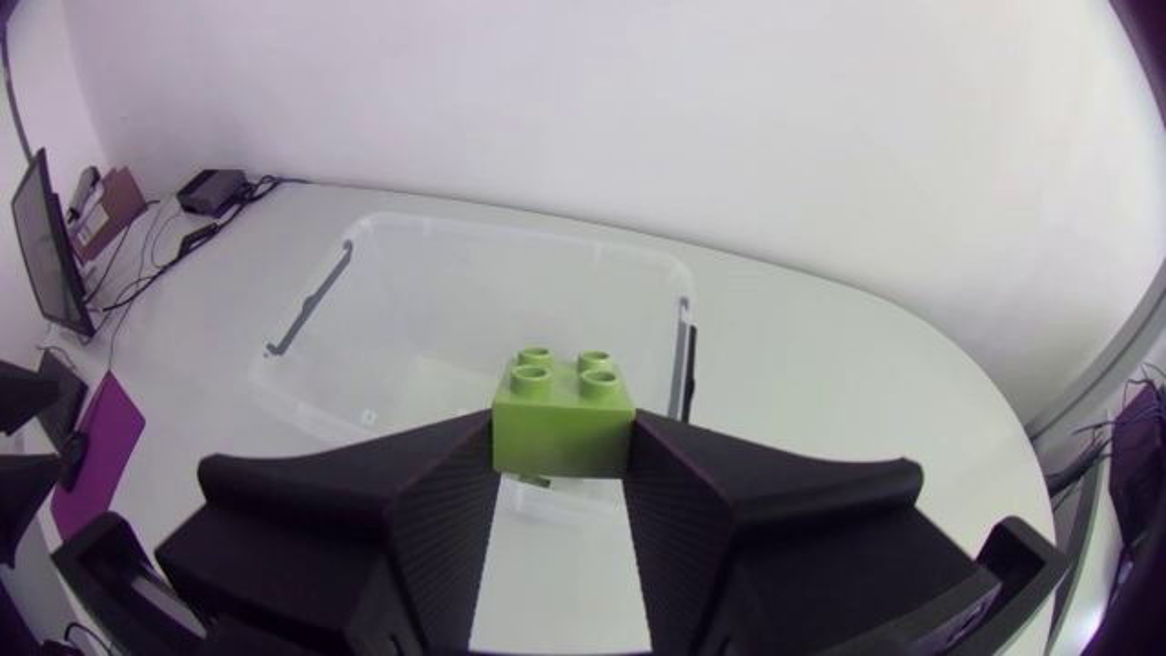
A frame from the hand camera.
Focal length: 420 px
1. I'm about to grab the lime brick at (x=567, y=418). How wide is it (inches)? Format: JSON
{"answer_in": 1.3}
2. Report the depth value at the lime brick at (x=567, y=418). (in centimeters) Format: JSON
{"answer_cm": 9.0}
